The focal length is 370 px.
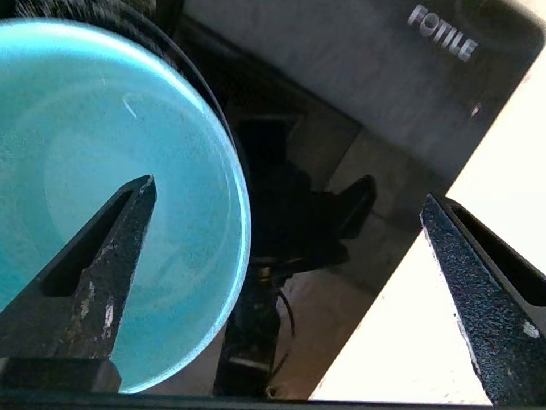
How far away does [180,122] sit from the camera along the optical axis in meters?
0.14

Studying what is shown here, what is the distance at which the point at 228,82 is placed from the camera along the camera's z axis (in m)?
0.14

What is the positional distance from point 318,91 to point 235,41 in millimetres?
37

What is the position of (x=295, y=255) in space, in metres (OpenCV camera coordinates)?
(0.010, 0.022, 0.159)

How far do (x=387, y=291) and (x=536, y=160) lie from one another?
3.37 inches

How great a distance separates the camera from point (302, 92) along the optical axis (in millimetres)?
145

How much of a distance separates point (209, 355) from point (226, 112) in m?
0.11

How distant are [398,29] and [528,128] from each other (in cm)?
7.2

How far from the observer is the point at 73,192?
145mm

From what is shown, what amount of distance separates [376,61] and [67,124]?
0.398ft

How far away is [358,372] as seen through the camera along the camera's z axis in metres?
0.17

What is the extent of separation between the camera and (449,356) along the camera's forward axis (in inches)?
6.98

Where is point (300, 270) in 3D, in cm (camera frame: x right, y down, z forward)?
(1.2, 2.8, 16.1)

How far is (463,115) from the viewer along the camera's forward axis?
15.5cm

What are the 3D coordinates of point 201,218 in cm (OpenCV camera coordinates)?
(-2.9, 0.5, 14.8)

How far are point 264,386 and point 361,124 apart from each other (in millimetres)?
124

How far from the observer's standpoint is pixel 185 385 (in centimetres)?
16.4

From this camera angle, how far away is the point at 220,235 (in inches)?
5.74
